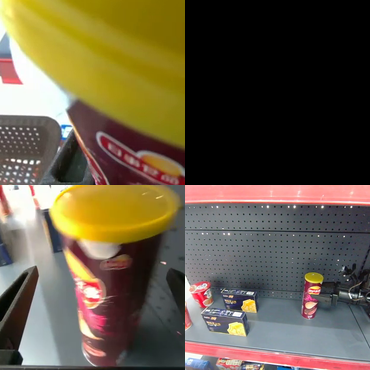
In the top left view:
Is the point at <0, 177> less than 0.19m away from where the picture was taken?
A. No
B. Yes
A.

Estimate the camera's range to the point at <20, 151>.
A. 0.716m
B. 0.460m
B.

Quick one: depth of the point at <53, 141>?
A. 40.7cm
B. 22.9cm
A.

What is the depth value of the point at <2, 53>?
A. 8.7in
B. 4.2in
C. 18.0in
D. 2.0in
C.

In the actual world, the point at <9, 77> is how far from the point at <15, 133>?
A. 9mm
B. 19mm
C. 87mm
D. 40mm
C.

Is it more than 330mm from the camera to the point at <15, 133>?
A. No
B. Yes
B.

